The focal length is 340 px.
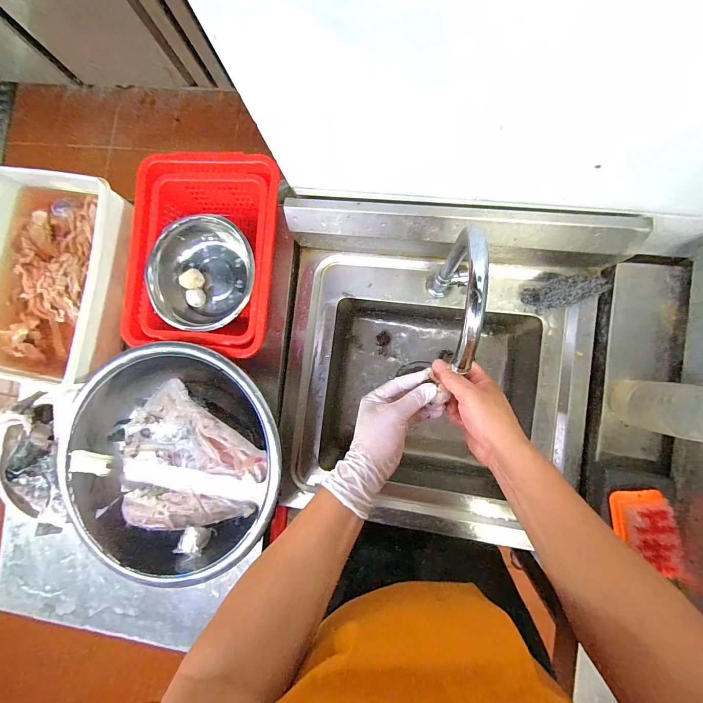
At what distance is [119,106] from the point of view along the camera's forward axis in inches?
60.23

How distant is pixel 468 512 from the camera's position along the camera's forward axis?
0.566 metres

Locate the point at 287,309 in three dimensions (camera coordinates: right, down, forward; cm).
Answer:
(-11.4, -7.5, 60.8)

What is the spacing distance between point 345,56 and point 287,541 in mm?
612

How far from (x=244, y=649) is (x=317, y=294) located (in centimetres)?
48.5

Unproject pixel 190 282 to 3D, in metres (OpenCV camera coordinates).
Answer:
(-0.263, -0.113, 0.557)

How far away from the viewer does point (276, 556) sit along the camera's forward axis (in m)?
0.349

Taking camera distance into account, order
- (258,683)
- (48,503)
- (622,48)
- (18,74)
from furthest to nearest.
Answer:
1. (18,74)
2. (48,503)
3. (622,48)
4. (258,683)

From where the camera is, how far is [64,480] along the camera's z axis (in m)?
0.519

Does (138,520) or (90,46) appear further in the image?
(90,46)

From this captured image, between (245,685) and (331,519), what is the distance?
14.6 centimetres

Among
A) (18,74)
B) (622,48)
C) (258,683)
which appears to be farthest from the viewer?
(18,74)

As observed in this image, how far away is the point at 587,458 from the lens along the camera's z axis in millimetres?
539

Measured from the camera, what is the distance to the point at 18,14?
1.206 m

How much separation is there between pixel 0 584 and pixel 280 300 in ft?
2.475

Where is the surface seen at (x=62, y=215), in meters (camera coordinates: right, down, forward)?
(-0.504, -0.238, 0.595)

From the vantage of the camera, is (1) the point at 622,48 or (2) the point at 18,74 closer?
(1) the point at 622,48

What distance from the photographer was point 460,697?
0.250 metres

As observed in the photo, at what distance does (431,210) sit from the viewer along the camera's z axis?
1.584 feet

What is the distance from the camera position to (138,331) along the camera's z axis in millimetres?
539

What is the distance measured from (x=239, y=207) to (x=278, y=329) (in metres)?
0.223

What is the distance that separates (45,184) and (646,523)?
1.046m

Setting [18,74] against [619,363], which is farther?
[18,74]
